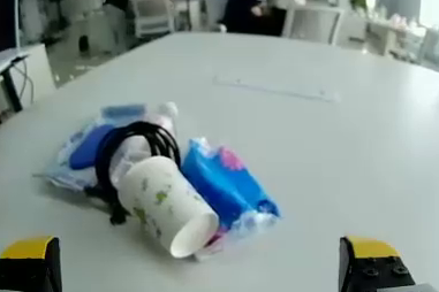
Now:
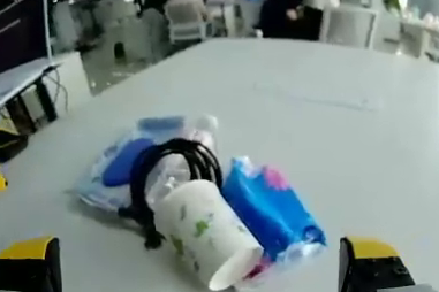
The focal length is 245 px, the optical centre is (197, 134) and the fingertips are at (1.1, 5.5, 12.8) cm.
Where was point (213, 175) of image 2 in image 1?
[172, 155]
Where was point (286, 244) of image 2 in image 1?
[240, 213]
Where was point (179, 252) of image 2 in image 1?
[142, 221]
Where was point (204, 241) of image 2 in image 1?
[164, 209]
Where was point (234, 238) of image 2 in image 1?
[191, 205]
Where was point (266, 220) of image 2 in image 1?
[221, 193]
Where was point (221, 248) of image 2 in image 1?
[179, 215]
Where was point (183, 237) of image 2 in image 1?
[145, 206]
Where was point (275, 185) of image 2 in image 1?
[231, 165]
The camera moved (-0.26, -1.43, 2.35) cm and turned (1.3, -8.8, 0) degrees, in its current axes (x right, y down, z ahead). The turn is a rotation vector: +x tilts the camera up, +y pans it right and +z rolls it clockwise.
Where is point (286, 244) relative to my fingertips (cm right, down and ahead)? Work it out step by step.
In image 1: (240, 213)
Lens distortion: too large to triangulate
Depth ~ 17.2 cm
Right of the camera ~ 7.1 cm
Down from the camera ~ 8.8 cm
From the fingertips = (right, down, depth) - fingertips = (7.1, 8.8, 17.2) - (1.1, 5.5, 12.8) = (6.0, 3.3, 4.4) cm
Would closing now pinch that exact spot? no
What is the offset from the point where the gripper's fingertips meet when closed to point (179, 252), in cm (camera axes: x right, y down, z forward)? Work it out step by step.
In image 1: (142, 221)
Lens distortion: too large to triangulate
Depth ~ 18.6 cm
Right of the camera ~ -1.5 cm
Down from the camera ~ 9.8 cm
From the fingertips = (right, down, depth) - fingertips = (-1.5, 9.8, 18.6) - (1.1, 5.5, 12.8) = (-2.6, 4.3, 5.8) cm
Would closing now pinch that exact spot? no
